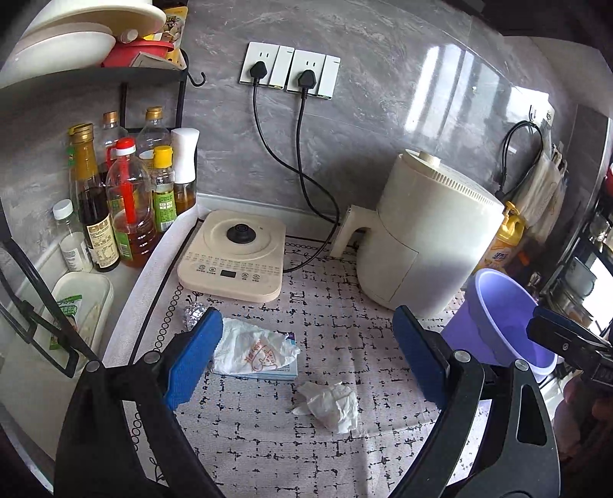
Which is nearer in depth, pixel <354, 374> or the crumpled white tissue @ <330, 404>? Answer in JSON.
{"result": "crumpled white tissue @ <330, 404>"}
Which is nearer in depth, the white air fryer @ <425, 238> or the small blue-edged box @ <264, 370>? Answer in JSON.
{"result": "small blue-edged box"}
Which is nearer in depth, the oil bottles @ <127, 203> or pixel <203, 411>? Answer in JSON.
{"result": "pixel <203, 411>"}
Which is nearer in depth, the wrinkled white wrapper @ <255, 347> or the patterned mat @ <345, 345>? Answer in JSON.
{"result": "wrinkled white wrapper"}
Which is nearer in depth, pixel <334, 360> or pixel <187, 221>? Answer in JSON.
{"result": "pixel <334, 360>"}
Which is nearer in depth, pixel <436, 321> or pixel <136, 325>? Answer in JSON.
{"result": "pixel <136, 325>"}
